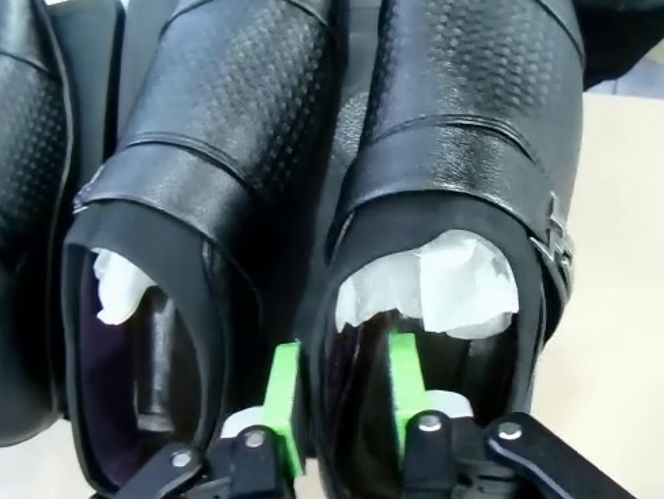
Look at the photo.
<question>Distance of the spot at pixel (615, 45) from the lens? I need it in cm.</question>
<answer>around 47.4 cm</answer>
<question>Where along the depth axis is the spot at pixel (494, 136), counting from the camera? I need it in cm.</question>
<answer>around 13.8 cm</answer>
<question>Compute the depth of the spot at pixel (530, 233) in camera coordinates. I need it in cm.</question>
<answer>around 12.8 cm</answer>
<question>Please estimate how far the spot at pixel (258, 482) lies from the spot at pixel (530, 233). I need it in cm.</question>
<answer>around 9.4 cm</answer>
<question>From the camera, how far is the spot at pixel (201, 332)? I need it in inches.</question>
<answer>around 5.9 in</answer>
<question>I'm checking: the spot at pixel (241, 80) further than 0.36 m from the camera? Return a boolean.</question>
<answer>false</answer>
